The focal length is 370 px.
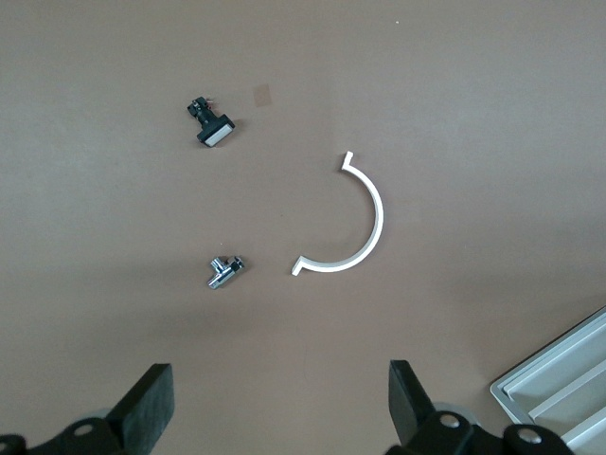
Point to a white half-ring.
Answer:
(379,217)

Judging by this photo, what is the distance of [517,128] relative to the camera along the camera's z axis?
530mm

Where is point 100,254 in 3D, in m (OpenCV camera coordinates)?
(-0.310, 0.035, 0.551)

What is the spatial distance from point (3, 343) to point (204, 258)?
346 millimetres

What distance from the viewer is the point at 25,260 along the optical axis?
0.552 meters

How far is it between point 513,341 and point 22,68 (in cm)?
83.4

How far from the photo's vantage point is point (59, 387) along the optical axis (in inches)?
22.73

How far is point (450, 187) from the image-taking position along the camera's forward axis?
0.540 m

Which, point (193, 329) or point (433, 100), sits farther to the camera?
point (193, 329)

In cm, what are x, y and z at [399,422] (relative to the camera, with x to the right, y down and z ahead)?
(3.3, 6.8, 13.0)

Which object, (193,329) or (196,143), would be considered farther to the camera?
(193,329)

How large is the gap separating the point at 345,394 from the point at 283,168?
367 mm

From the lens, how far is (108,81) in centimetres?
52.0

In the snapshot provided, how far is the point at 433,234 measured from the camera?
21.61 inches

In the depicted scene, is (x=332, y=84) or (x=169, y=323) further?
(x=169, y=323)

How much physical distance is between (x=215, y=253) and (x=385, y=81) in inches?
13.90

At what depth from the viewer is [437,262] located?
55.4 cm

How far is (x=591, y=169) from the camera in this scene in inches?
21.13
